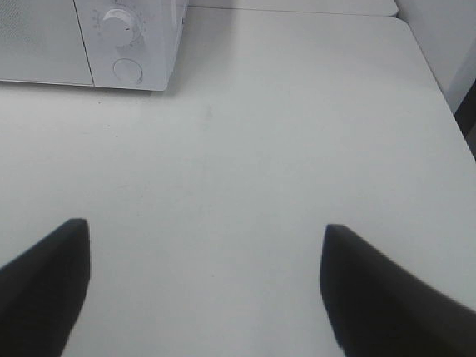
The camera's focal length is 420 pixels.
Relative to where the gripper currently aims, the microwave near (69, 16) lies 0.143 m left and 0.039 m up.
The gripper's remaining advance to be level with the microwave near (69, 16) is 0.368 m.
